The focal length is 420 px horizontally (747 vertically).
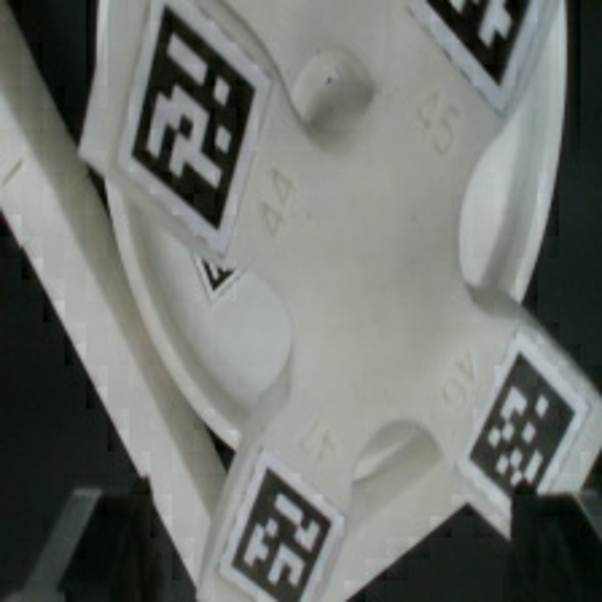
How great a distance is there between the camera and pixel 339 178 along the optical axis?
0.306 feet

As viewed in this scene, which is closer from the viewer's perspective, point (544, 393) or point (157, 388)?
point (544, 393)

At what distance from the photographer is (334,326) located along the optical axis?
0.10 m

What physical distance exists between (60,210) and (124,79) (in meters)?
0.11

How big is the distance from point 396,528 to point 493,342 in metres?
0.13

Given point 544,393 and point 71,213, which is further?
point 71,213

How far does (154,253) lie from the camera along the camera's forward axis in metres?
0.20

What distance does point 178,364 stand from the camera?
0.21 metres

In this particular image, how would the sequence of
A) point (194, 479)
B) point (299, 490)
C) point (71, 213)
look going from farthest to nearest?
point (194, 479)
point (71, 213)
point (299, 490)

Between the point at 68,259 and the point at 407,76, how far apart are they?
15.4 cm

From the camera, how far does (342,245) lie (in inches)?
3.80

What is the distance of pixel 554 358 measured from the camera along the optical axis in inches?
4.14

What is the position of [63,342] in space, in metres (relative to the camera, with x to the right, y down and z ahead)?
(-0.125, 0.014, 0.220)

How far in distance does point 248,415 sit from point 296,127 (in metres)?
0.15

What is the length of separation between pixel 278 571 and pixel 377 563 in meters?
0.12

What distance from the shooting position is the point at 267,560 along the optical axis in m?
0.11

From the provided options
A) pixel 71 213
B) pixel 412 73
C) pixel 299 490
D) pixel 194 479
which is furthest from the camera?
pixel 194 479

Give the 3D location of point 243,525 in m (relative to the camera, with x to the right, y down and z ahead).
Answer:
(-0.016, 0.034, 0.111)

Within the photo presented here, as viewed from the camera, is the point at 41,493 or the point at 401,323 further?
the point at 41,493

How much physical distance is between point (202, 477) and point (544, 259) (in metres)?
0.19

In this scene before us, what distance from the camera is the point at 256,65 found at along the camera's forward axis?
0.09 metres

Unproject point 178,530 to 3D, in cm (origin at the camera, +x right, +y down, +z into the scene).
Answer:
(-6.4, 6.6, 21.4)

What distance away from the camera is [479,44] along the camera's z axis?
0.290 ft
